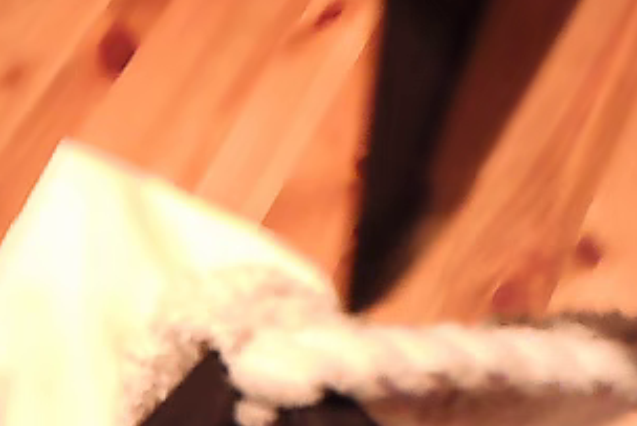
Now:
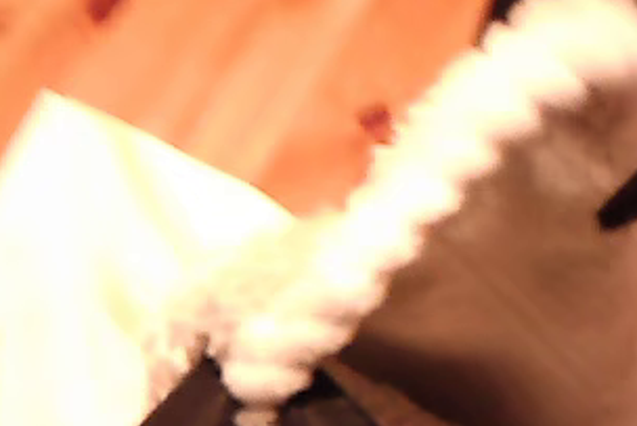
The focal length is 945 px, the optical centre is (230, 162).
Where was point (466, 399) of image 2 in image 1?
moved
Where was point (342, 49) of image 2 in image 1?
[346, 91]
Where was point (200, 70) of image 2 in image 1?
[208, 117]
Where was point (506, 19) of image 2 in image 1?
moved
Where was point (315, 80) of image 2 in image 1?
[320, 123]
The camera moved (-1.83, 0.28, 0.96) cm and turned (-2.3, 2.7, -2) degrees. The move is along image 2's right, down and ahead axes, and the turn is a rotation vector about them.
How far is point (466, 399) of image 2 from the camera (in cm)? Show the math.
In image 1: it moved, so can't triangulate
Depth ≈ 13.6 cm
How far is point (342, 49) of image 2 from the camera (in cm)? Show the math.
In image 1: (346, 91)
Lens distortion: small
With the camera's turn undone = (346, 91) rotated by (2.3, -2.7, 2) degrees = (304, 56)
Parallax in x = 304 − 342 = -38 px
Pixels from centre = 304 − 230 = 74 px
Depth = (focal length × move right − pixels from centre × move ahead) / parallax = (945 × (-1.83) − 74 × 0.96) / (-38) = (-1729.35 − 71.04) / (-38) = -1800.39 / (-38) = 47.4 cm
